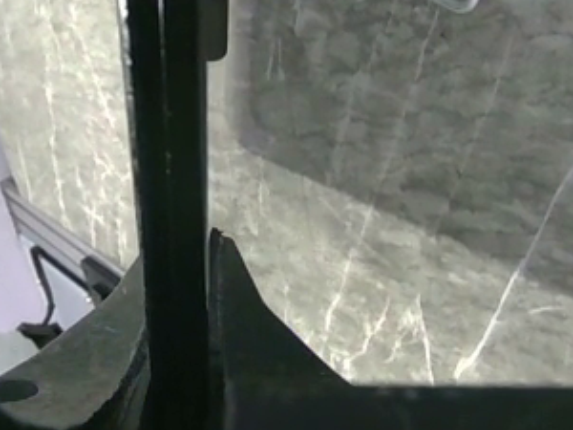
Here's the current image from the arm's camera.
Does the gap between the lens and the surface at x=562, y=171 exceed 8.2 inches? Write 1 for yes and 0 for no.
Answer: 1
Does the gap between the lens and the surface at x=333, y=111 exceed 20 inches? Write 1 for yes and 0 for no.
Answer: 0
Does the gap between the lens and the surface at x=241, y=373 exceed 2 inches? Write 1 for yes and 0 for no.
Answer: 1
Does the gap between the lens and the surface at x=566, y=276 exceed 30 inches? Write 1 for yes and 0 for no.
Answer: 0
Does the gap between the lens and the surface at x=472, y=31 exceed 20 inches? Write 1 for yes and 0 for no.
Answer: 0
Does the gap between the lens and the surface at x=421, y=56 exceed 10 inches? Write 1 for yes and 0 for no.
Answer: 1
